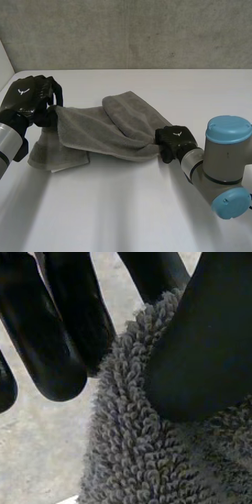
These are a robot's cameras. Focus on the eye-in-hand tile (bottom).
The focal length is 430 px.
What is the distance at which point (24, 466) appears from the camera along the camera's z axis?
660 millimetres

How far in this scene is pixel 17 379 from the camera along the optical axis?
25.90 inches

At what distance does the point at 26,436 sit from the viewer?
2.172 feet

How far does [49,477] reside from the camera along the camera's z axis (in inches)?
26.49

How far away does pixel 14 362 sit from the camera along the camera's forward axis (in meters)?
0.657

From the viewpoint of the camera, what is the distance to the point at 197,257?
77.1 centimetres

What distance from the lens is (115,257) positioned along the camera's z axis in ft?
2.352

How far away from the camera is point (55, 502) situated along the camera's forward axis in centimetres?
67.5
